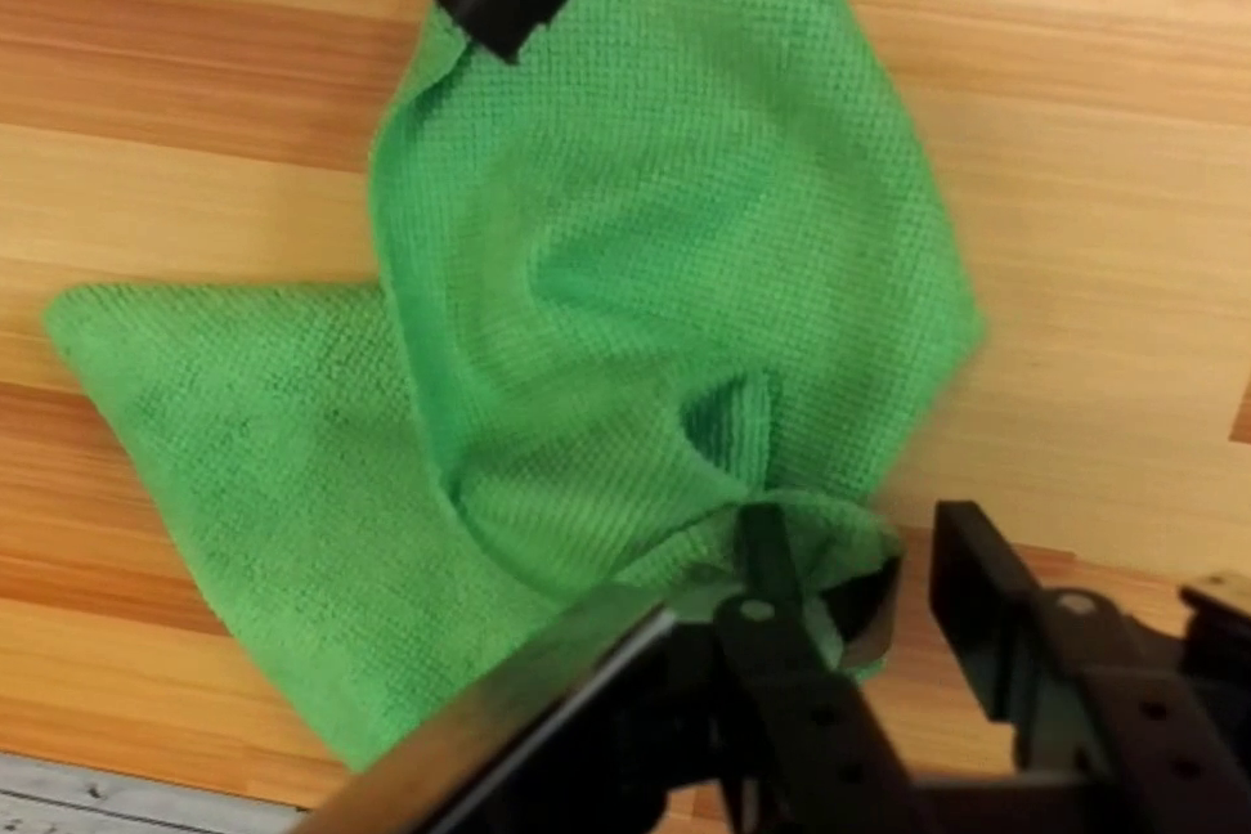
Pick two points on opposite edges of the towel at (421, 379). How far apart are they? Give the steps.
True span ≈ 17.0 cm
Endpoints: (146, 485), (933, 184)
Span in the image = √((933 − 146)² + (485 − 184)²) = 843 px
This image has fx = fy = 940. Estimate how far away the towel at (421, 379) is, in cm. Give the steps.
Distance from the camera = focal length × true span / span in the image = 940 × 17.0 / 843 = 19.0 cm
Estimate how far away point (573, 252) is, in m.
0.17
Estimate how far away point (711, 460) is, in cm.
17.9
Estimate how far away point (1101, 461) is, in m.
0.18
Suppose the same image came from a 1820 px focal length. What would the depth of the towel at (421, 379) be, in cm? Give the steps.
Distance from the camera = focal length × true span / span in the image = 1820 × 17.0 / 843 = 36.7 cm
